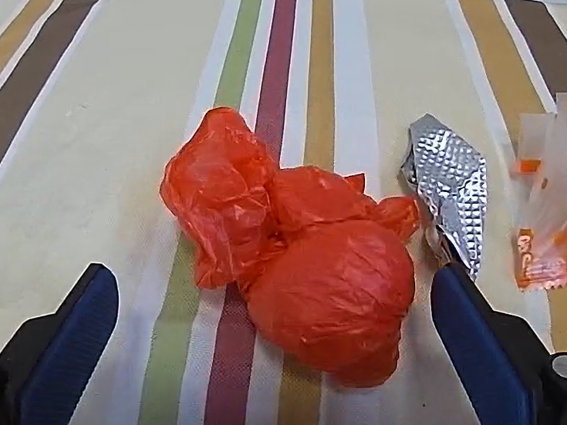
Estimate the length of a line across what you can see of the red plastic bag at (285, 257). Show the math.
Physical size ≈ 4.7 cm
Opposite edges: (253, 321), (328, 172)
Size in pixels = √((328 − 253)² + (321 − 172)²) = 167 px
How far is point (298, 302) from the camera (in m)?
0.110
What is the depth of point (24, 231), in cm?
16.9
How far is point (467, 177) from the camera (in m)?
0.158
